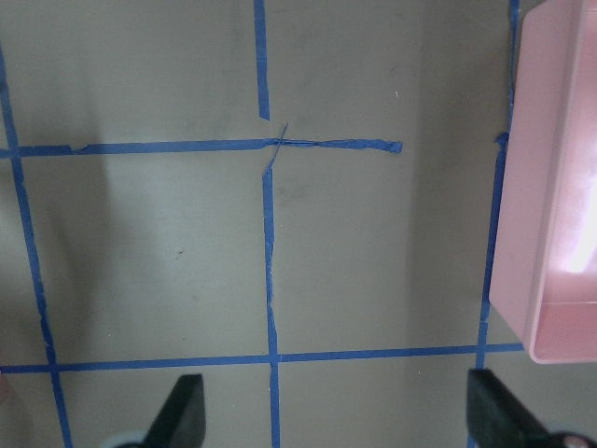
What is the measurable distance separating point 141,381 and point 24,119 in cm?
30.2

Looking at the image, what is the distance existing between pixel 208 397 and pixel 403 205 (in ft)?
1.022

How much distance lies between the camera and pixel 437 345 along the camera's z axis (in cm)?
49.5

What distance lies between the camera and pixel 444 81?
419 mm

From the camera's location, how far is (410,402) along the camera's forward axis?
1.685ft

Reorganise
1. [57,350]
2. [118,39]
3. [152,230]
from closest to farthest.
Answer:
[118,39]
[152,230]
[57,350]

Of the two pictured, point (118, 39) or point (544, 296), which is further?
point (544, 296)

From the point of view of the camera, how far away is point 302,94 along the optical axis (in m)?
0.417

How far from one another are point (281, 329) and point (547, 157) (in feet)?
1.024

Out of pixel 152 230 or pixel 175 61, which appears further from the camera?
pixel 152 230

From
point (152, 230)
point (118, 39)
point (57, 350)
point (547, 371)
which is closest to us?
point (118, 39)

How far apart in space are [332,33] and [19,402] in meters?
0.530

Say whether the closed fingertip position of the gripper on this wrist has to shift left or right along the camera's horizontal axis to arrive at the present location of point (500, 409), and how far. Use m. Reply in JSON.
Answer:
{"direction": "right", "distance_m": 0.044}

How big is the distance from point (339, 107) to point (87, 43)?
241 mm

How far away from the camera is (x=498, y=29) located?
1.339 feet

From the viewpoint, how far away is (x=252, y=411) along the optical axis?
0.507m

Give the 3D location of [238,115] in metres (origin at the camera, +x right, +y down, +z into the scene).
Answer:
(-0.064, -0.103, 0.419)

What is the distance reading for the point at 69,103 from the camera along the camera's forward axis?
40.8 centimetres

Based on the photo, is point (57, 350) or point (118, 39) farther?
point (57, 350)

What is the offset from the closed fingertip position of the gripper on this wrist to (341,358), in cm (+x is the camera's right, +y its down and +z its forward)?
(3.2, 9.8, 33.4)

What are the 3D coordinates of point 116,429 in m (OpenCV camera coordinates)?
(-0.222, 0.246, 0.507)

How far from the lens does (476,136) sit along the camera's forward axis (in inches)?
17.10

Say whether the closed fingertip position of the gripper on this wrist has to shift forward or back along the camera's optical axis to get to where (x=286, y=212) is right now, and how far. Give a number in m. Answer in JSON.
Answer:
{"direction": "forward", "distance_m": 0.287}

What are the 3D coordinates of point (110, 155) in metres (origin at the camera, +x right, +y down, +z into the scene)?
(-0.190, -0.065, 0.423)

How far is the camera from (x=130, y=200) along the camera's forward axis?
43.5cm

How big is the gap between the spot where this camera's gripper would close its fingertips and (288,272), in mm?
305

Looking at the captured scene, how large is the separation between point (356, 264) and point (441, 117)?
0.174 m
